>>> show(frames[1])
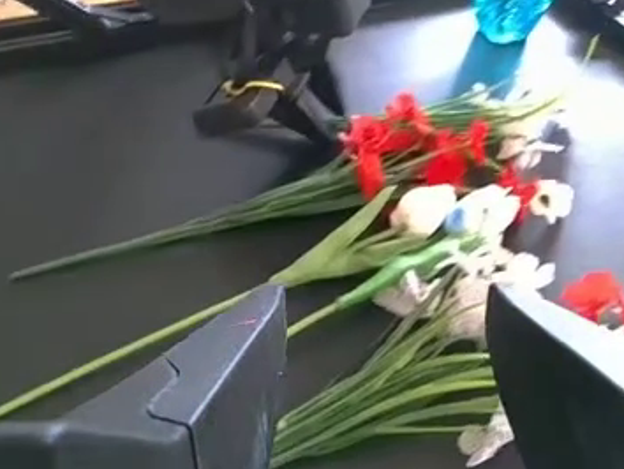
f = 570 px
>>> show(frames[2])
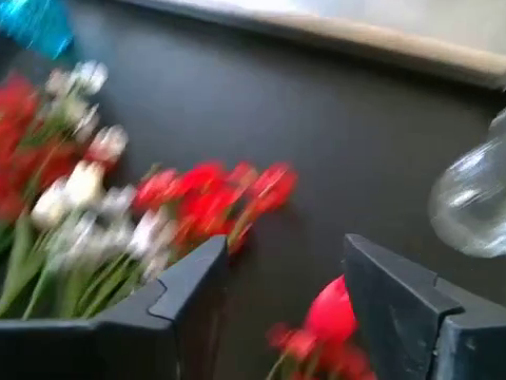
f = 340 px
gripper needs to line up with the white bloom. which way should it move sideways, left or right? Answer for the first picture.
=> right
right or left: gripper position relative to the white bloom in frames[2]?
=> right
